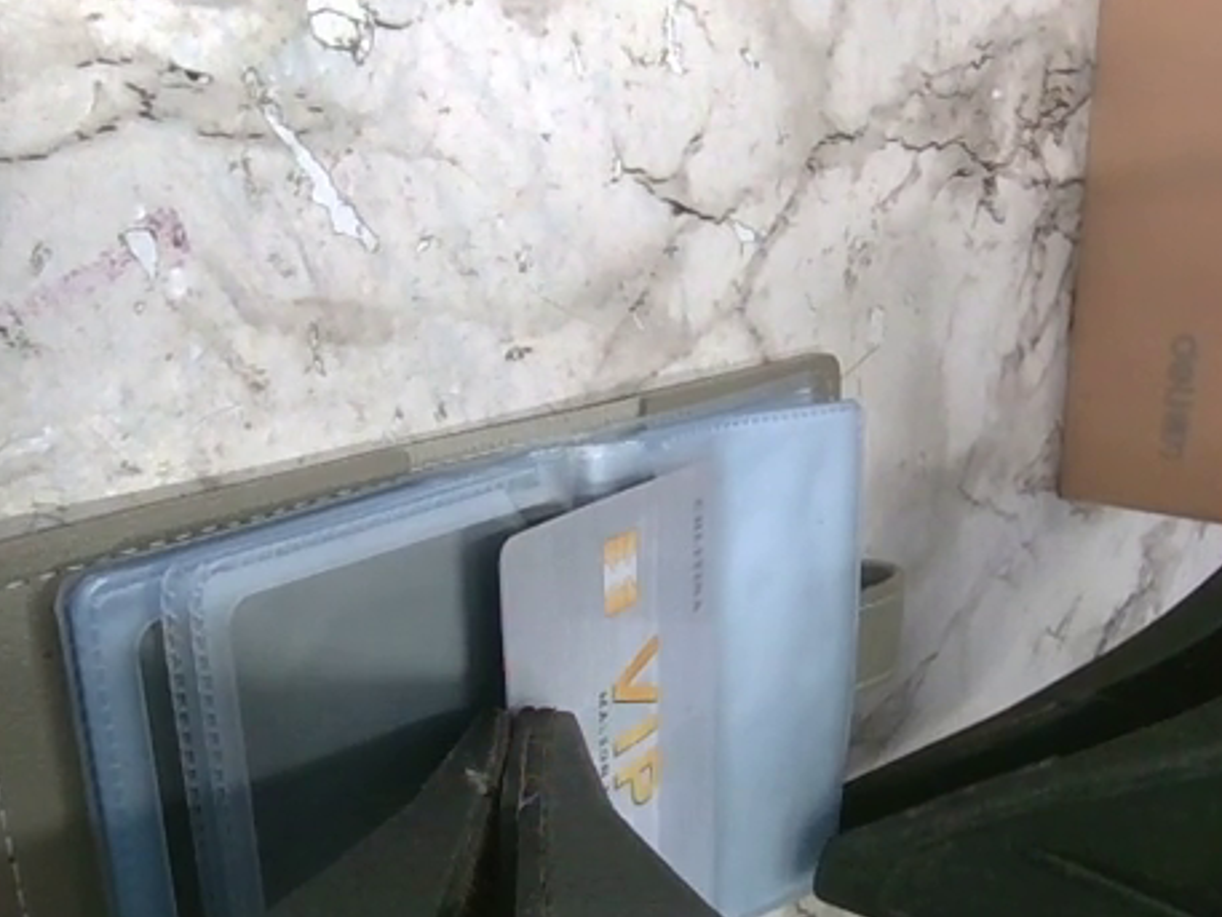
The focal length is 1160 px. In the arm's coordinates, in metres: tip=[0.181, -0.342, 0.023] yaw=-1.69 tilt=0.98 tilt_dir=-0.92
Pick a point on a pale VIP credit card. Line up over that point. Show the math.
Pale VIP credit card: pixel (605, 589)
Spot straight below the gripper: (441, 706)
Error right in the image: about 0.021 m
Error up in the image: about 0.015 m
Image right, in the arm's axes = (cos(yaw), sin(yaw)) = (cos(-1.69), sin(-1.69)) = (-0.119, -0.993)
Image up, in the arm's axes = (-sin(yaw), cos(yaw)) = (0.993, -0.119)
Move = error right * image right + error up * image up = 0.021 * (-0.119, -0.993) + 0.015 * (0.993, -0.119) = (0.012, -0.023) m
Goal = tip + move = (0.181, -0.342) + (0.012, -0.023) = (0.193, -0.365) m
Length of the move = sqrt(0.012^2 + (-0.023)^2) = 0.026 m
Lined up already (within 0.02 m)? 0.026 >= 0.02, so no
